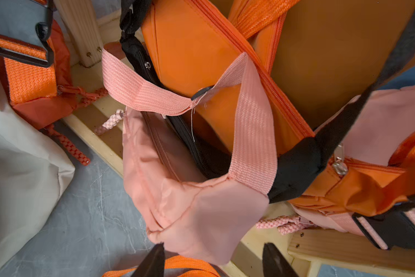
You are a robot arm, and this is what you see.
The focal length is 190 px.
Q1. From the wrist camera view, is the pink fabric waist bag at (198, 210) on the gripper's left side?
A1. Yes

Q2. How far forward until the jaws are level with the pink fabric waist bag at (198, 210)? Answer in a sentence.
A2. The along-axis distance from the fingertips to the pink fabric waist bag at (198, 210) works out to 0.034 m.

